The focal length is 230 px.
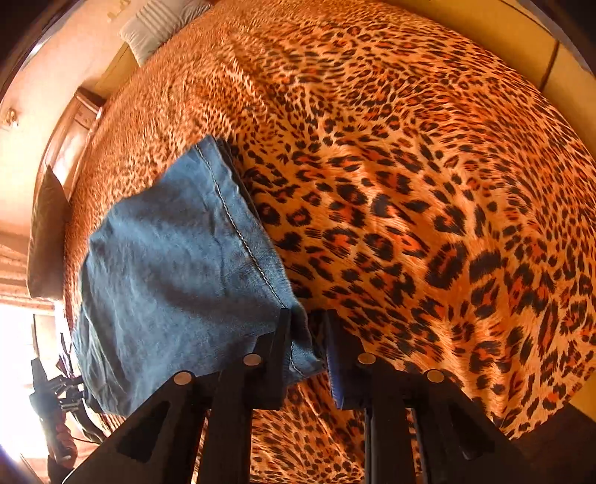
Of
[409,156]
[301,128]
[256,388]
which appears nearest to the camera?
[256,388]

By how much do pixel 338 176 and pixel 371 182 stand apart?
0.076 feet

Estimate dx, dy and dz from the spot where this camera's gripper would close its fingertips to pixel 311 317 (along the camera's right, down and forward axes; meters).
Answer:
(0.005, 0.001, 0.004)

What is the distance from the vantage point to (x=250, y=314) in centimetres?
13.9

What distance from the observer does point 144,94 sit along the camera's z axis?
0.364 metres

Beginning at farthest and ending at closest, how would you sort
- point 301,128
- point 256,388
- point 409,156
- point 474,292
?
point 301,128
point 409,156
point 474,292
point 256,388

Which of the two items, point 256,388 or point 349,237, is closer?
point 256,388

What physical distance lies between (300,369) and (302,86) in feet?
0.735

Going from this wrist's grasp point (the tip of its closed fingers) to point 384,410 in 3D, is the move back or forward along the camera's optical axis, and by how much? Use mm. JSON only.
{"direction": "back", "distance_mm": 77}

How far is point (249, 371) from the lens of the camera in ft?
0.237

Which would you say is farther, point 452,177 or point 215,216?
point 215,216

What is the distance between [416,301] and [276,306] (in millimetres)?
82

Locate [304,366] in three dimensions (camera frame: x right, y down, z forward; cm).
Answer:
(0.1, 6.5, 12.1)

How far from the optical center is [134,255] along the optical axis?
0.614ft

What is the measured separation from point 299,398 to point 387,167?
160 millimetres

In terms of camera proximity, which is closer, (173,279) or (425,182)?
(425,182)

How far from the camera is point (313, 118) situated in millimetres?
157

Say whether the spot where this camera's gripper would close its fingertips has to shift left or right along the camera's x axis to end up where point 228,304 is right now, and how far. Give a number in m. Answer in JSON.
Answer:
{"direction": "left", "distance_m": 0.051}

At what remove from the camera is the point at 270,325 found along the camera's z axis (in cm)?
13.4

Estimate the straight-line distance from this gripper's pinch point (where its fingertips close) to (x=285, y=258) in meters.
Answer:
0.039

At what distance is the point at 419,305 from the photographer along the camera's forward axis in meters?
0.112

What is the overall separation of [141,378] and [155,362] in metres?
0.045

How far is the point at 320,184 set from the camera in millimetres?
144

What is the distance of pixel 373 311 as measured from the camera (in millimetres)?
121

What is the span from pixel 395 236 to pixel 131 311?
24.5 centimetres

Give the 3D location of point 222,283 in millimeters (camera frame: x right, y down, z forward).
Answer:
(-54, 20, 149)

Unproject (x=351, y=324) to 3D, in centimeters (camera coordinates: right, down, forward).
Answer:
(2.8, 4.0, 12.4)
